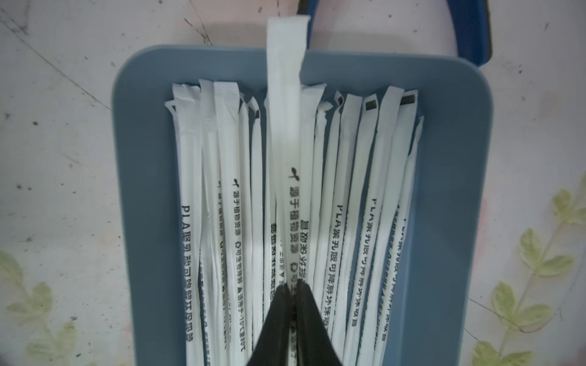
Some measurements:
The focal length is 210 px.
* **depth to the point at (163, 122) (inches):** 4.9
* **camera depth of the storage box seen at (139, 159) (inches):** 4.3
